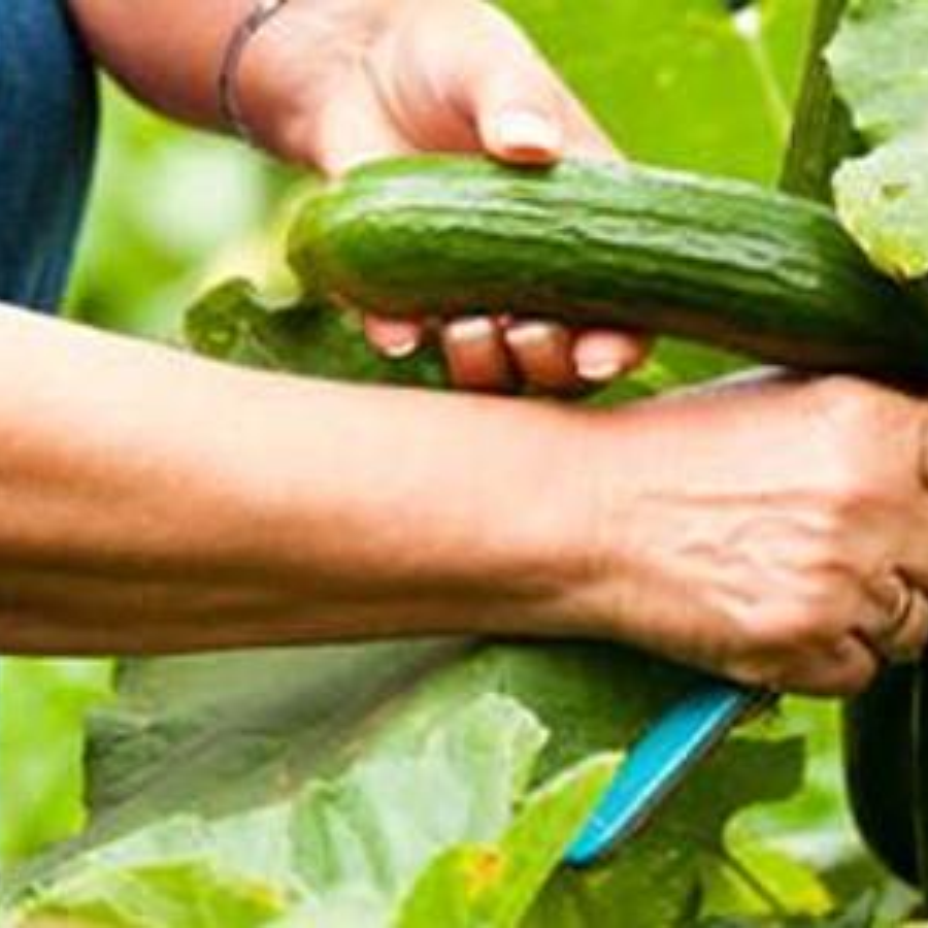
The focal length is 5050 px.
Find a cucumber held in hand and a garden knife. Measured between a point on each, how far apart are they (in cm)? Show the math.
Cucumber held in hand: at (620, 261), depth ≈ 122.1 cm
Garden knife: at (663, 762), depth ≈ 123.7 cm
Offset across the image ≈ 12.2 cm
Depth offset = 123.7 - 122.1 = 1.6 cm
Total distance = √(offset across the image² + depth offset²) = √(12.2² + 1.6²) = 12.3 cm
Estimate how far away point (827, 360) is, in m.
1.252
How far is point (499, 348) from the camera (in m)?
1.261
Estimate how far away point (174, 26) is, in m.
1.475
